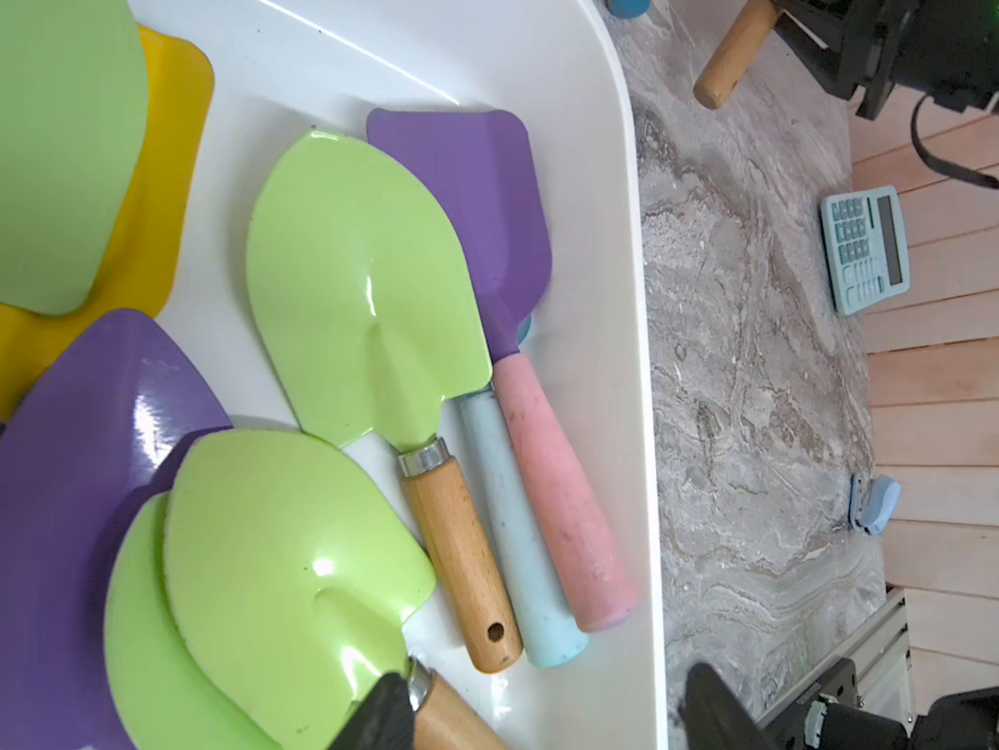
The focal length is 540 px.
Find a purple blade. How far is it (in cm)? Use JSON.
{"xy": [105, 426], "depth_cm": 13.4}
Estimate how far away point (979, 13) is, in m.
0.268
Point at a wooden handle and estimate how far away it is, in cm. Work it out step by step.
Location: (458, 546)
Opposite edges: (429, 471), (504, 668)
Size in pixels = √((504 - 429)² + (668 - 471)²) = 211 px
Real size ≈ 7.7 cm
Depth = focal length × real size / size in pixels = 540 × 7.7 / 211 = 19.7 cm
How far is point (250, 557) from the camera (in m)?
0.158
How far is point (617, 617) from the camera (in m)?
0.188
